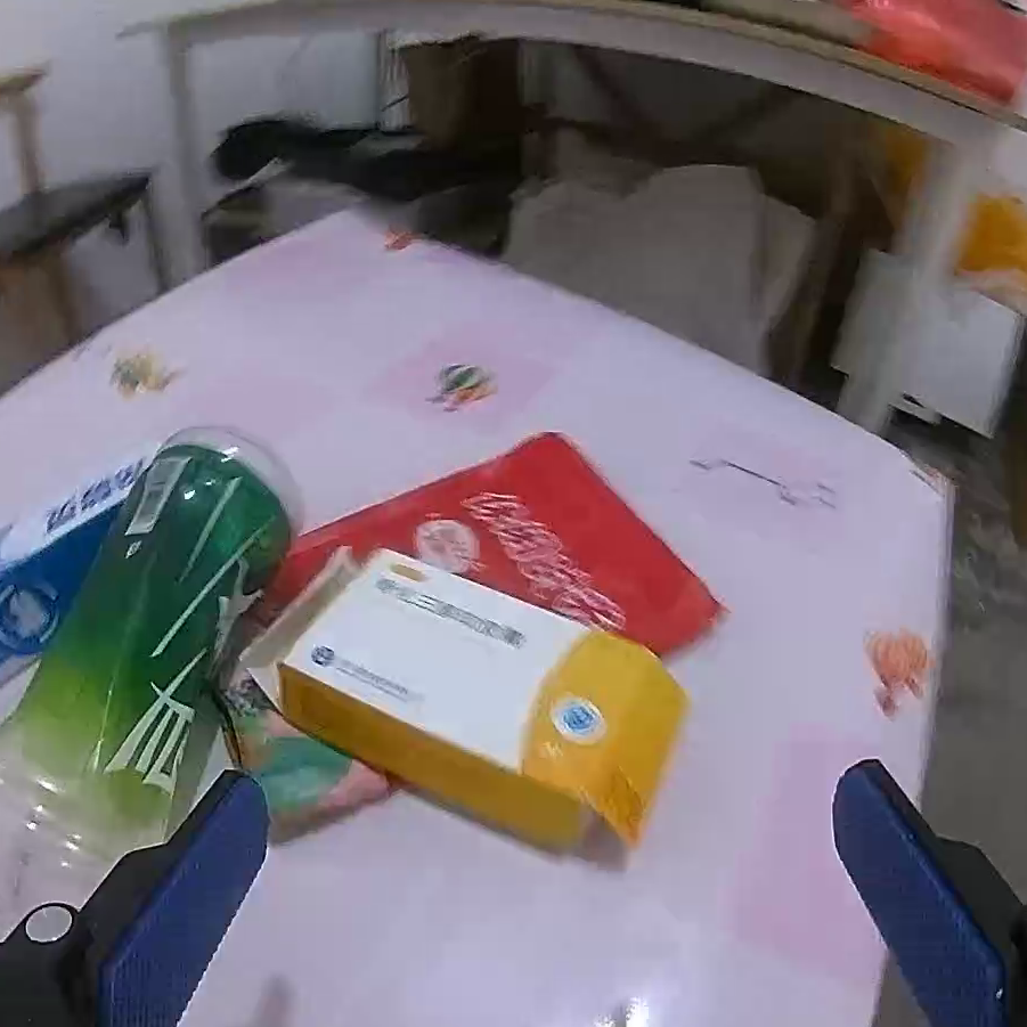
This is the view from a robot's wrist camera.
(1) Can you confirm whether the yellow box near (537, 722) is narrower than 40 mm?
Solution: no
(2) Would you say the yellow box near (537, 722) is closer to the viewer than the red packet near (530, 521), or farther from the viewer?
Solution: closer
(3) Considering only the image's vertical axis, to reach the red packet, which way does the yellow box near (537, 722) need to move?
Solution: up
